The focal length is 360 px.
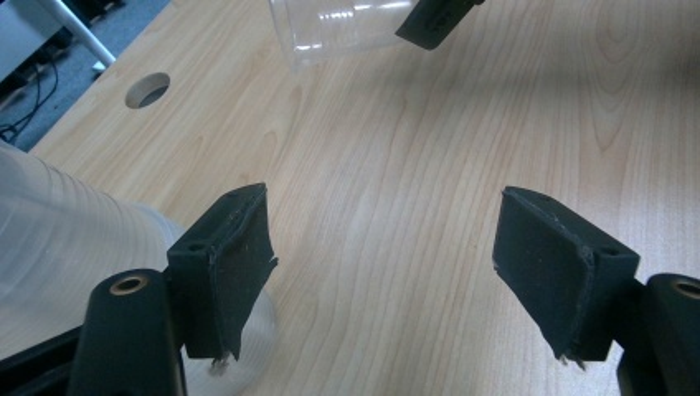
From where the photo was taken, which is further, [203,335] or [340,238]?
[340,238]

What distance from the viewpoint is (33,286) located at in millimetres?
94

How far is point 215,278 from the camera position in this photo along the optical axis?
6.9cm

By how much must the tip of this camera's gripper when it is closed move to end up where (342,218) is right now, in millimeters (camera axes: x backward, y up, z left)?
(-113, -5, 14)

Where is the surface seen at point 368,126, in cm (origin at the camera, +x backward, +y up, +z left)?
(-26.1, 5.3, -1.4)

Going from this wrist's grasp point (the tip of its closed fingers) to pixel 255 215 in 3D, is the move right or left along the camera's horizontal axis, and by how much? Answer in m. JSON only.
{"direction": "left", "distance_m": 0.034}

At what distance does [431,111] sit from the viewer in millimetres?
255

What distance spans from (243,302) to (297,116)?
220mm

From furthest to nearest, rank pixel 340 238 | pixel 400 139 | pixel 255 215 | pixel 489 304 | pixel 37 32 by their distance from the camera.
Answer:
pixel 37 32, pixel 400 139, pixel 340 238, pixel 489 304, pixel 255 215

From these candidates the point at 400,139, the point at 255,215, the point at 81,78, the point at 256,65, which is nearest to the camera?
the point at 255,215

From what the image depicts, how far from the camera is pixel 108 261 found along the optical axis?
0.109 metres

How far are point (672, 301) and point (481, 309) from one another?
12.7 centimetres

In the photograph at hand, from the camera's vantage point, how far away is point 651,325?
61 millimetres

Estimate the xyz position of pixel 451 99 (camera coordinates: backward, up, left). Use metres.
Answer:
(-0.256, 0.070, -0.072)

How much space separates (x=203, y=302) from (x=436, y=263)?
15.0 cm

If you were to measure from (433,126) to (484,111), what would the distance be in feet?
0.117

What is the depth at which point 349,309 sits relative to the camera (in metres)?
0.196

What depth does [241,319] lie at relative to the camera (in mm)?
82

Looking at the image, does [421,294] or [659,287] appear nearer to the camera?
[659,287]

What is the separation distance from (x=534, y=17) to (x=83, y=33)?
1661 millimetres

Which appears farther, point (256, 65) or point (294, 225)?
point (256, 65)

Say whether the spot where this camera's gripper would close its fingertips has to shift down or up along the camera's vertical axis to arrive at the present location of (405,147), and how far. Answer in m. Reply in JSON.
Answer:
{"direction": "up", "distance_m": 0.042}

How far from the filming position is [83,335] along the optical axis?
0.055 meters

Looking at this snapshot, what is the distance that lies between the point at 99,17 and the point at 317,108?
222.9 cm

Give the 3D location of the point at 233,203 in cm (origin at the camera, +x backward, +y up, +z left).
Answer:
(-8.9, -0.1, 2.9)

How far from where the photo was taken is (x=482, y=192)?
21.3 centimetres

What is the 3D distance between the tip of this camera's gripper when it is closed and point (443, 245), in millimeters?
100
